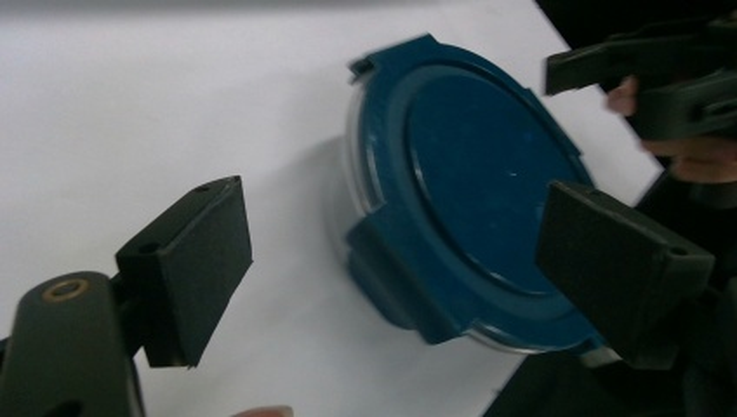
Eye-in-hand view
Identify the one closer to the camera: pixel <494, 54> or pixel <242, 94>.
Pixel <242, 94>.
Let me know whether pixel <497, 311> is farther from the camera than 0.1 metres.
Yes.
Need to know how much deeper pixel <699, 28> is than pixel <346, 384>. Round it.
0.06 metres.
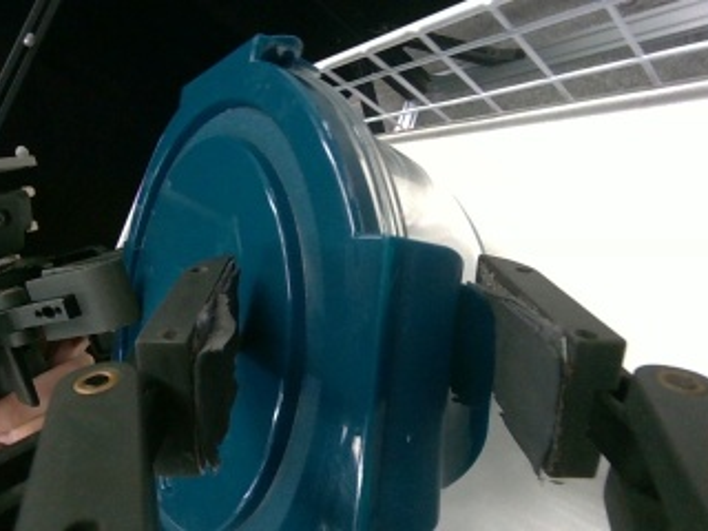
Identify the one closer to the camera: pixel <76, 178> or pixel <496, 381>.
Pixel <496, 381>.
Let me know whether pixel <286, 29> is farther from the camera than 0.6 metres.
Yes.
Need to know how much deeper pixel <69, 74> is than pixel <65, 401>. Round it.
0.91 metres.
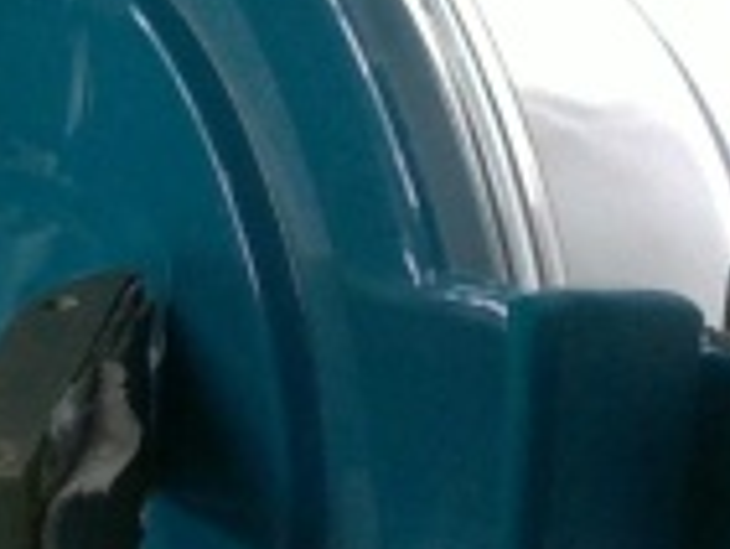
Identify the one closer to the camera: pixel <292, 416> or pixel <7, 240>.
Pixel <292, 416>.
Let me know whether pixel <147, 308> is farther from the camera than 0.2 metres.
No.
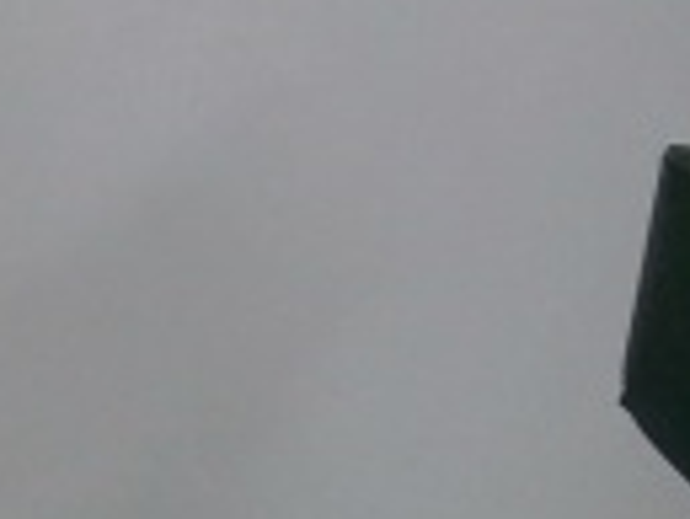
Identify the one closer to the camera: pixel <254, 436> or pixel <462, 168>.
Pixel <254, 436>.
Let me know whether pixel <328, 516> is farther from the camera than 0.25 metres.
No.
